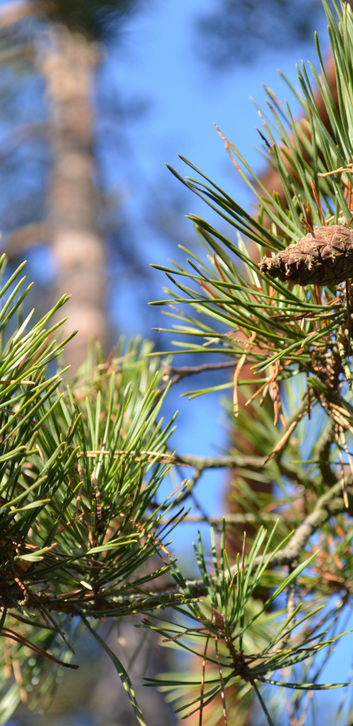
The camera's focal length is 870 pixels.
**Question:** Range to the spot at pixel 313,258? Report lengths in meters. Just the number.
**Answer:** 0.294

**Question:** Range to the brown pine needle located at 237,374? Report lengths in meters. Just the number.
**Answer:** 0.321

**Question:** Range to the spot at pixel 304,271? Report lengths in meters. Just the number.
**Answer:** 0.295

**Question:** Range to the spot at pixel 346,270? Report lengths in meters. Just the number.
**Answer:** 0.297

